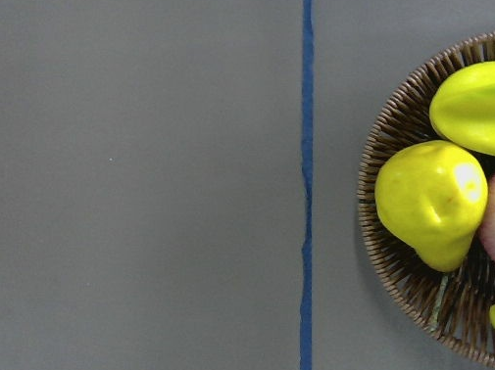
is the rounded yellow fruit seen at (431, 186) down or up from the basket seen at (449, 305) in the frame
Answer: Up.
Assess: is the rounded yellow fruit seen at (431, 186) narrow enough for a finger spread of 5 inches? Yes or no?
Answer: Yes.
Which horizontal direction must the basket seen at (449, 305) itself travel to be centred in the picture?
Answer: Left.
